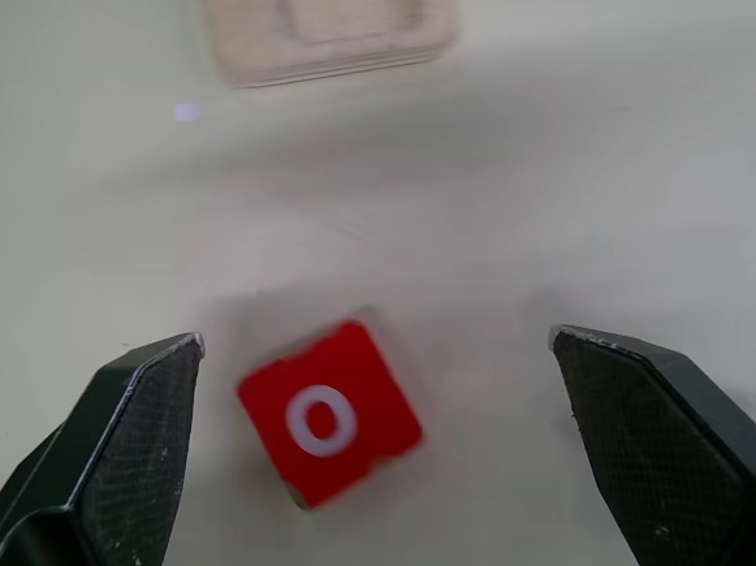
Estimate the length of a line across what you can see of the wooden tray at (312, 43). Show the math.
Physical size ≈ 5.7 cm
Edge pixels: (211, 43), (450, 43)
Size in pixels = 450 − 211 = 239 px
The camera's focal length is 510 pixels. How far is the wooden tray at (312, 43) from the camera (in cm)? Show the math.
Distance = focal length × physical size ÷ size in pixels = 510 × 5.7 ÷ 239 = 12.2 cm
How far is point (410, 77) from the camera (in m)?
0.121
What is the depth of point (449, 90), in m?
0.122
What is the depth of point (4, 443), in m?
0.106
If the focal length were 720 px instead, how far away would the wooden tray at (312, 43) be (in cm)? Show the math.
Distance = focal length × physical size ÷ size in pixels = 720 × 5.7 ÷ 239 = 17.2 cm
